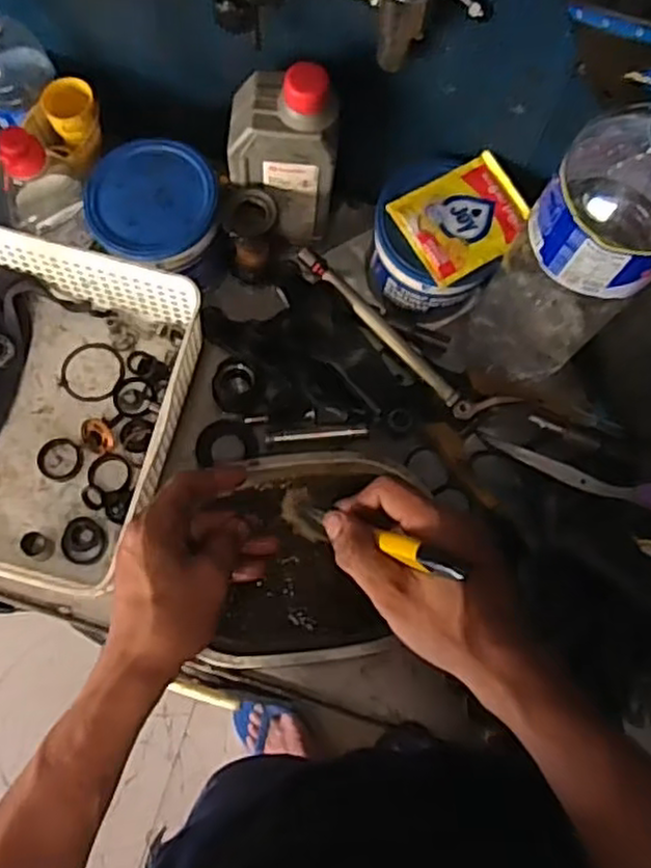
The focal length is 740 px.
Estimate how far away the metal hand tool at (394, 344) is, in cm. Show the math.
Edges: (298, 250), (470, 415)
True size parallel to the image plane ≈ 20.0 cm
Size in pixels = √((470 − 298)² + (415 − 250)²) = 238 px
Depth = focal length × true size ÷ size in pixels = 740 × 20.0 ÷ 238 = 62.2 cm
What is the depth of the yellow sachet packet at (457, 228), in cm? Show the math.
Edges: (411, 249), (518, 190)
True size parallel to the image plane ≈ 9.5 cm
Size in pixels = √((518 − 411)² + (249 − 190)²) = 122 px
Depth = focal length × true size ÷ size in pixels = 740 × 9.5 ÷ 122 = 57.6 cm
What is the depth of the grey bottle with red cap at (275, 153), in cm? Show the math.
Edges: (304, 60), (292, 240)
True size parallel to the image plane ≈ 13.9 cm
Size in pixels = √((304 − 292)² + (240 − 60)²) = 180 px
Depth = focal length × true size ÷ size in pixels = 740 × 13.9 ÷ 180 = 57.1 cm
